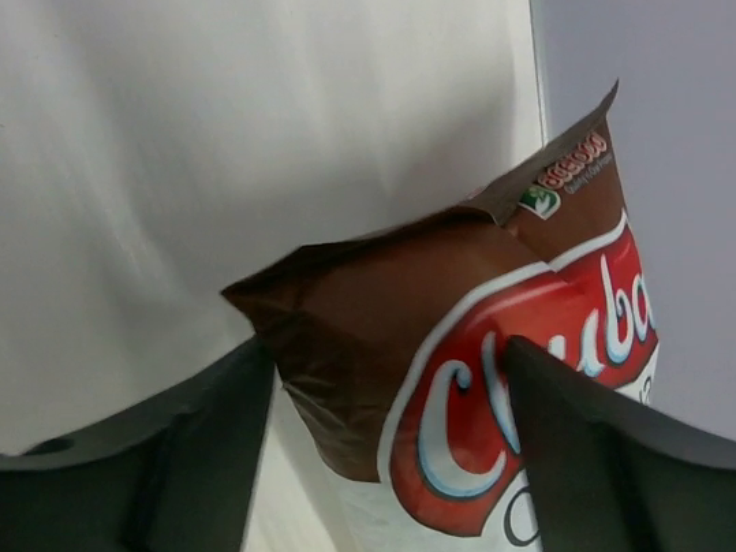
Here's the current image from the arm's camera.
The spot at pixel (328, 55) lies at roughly 174mm from the camera.
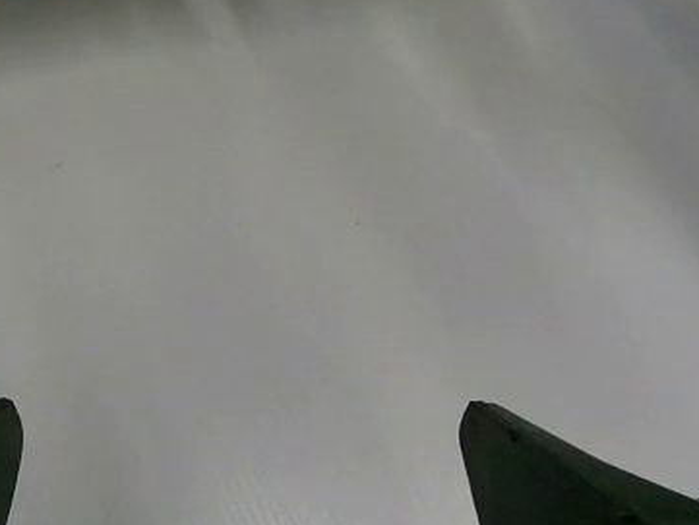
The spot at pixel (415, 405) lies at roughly 408mm from the camera.
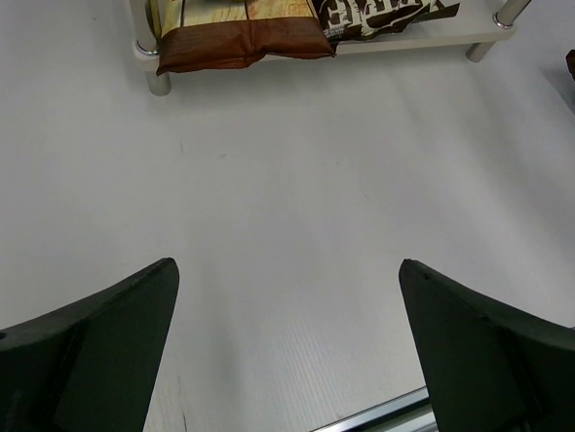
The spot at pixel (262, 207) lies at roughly 418mm from the camera.
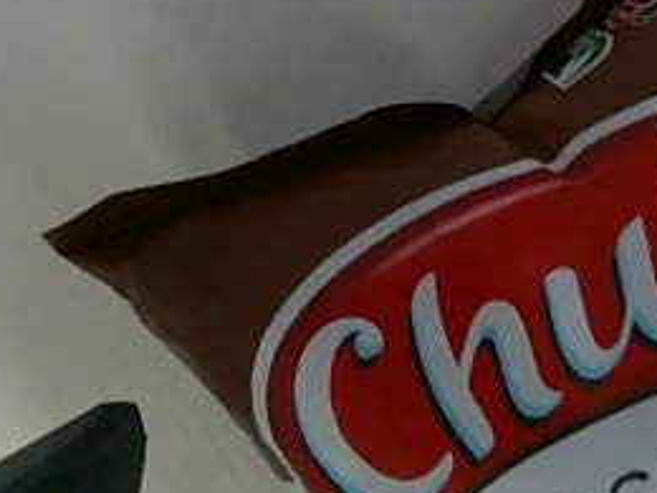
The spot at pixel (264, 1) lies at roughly 242mm from the camera.
